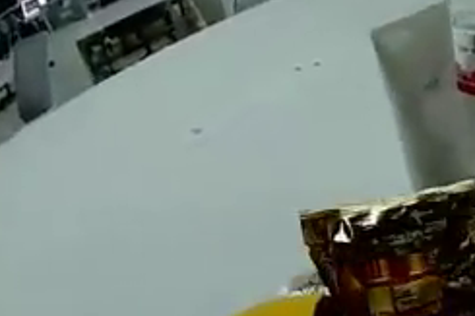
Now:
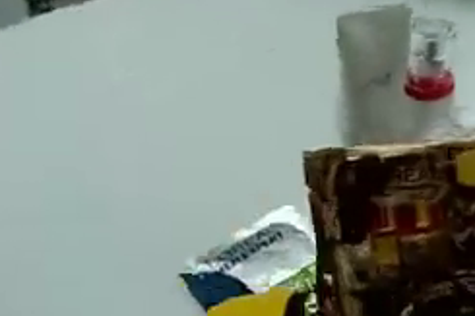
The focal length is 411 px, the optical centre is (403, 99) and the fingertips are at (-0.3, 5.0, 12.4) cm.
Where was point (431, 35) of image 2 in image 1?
[474, 28]
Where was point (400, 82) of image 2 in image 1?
[451, 82]
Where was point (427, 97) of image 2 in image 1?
out of view
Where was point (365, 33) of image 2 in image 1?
[403, 42]
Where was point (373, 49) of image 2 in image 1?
[414, 56]
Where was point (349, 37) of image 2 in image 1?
[387, 50]
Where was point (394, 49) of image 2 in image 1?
[436, 51]
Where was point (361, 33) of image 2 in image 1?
[399, 43]
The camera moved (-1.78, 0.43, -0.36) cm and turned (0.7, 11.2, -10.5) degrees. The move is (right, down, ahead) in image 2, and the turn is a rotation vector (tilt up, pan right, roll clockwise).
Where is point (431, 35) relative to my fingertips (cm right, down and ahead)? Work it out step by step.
Same point in image 1: (474, 28)
Lens distortion: small
Corrected for the turn = (474, 28) rotated by (-0.7, -11.2, 10.5) degrees = (404, 41)
Parallax in x = 404 - 431 = -27 px
Pixels from centre = 404 - 403 = 1 px
Depth = (focal length · move right - pixels from centre · move ahead) / parallax = (411 · (-1.78) - 1 · (-0.36)) / (-27) = (-731.58 - (-0.36)) / (-27) = -731.22 / (-27) = 27.1 cm
Right of the camera = (x - centre x) · depth / focal length = (431 - 403) · 27.1 / 411 = 1.8 cm
Down from the camera = (y - centre y) · depth / focal length = (35 - 99) · 27.1 / 411 = -4.2 cm
From the fingertips = (right, down, depth) - fingertips = (1.8, -4.2, 27.1) - (-0.3, 5.0, 12.4) = (2.1, -9.2, 14.7) cm
Between the fingers? no
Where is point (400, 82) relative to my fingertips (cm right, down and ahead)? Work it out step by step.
Same point in image 1: (451, 82)
Lens distortion: small
Corrected for the turn = (451, 82) rotated by (-0.7, -11.2, 10.5) degrees = (373, 89)
Parallax in x = 373 - 400 = -27 px
Pixels from centre = 373 - 403 = -30 px
Depth = (focal length · move right - pixels from centre · move ahead) / parallax = (411 · (-1.78) - (-30) · (-0.36)) / (-27) = (-731.58 - 10.8) / (-27) = -742.38 / (-27) = 27.5 cm
Right of the camera = (x - centre x) · depth / focal length = (400 - 403) · 27.5 / 411 = -0.2 cm
Down from the camera = (y - centre y) · depth / focal length = (82 - 99) · 27.5 / 411 = -1.1 cm
From the fingertips = (right, down, depth) - fingertips = (-0.2, -1.1, 27.5) - (-0.3, 5.0, 12.4) = (0.1, -6.1, 15.1) cm
Between the fingers? no
